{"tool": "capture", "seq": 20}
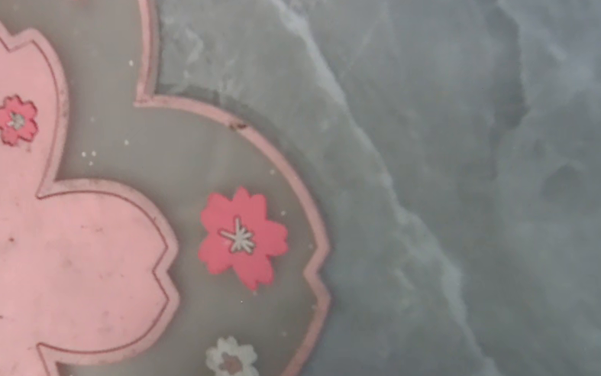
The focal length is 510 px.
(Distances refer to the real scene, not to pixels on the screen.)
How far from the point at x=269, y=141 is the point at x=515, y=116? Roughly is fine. 4 centimeters
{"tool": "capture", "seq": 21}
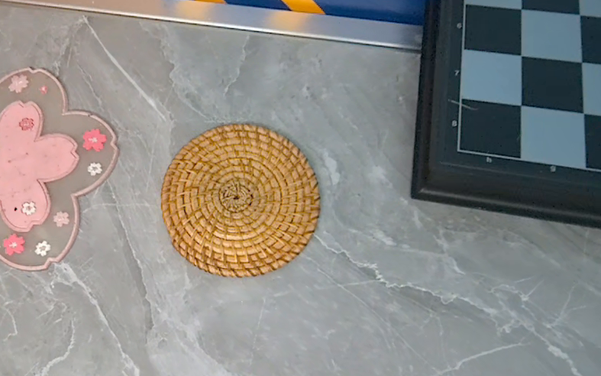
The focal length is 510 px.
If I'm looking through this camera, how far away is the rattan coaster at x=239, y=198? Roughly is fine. 35 centimeters
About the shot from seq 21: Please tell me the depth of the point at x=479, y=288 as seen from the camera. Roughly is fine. 35 centimeters
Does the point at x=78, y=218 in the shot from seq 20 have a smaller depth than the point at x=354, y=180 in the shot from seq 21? yes
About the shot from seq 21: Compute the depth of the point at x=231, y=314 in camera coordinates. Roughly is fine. 32 centimeters
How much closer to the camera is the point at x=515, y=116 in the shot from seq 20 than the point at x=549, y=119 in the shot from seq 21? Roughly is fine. 26 centimeters
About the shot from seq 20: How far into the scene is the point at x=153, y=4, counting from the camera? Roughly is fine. 11 centimeters
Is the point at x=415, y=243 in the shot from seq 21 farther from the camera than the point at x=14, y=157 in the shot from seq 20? yes
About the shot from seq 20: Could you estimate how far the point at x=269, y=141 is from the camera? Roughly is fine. 10 centimeters
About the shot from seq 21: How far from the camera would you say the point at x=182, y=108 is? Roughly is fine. 38 centimeters
